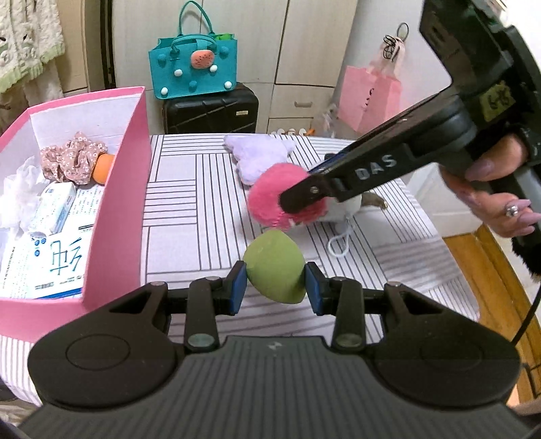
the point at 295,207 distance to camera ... 7 inches.
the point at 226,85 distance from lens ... 32 inches.
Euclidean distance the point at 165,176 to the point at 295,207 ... 8 inches.
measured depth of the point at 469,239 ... 51 inches.
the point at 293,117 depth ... 49 inches.
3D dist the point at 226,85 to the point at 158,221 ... 28 inches.
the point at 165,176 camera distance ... 12 inches.
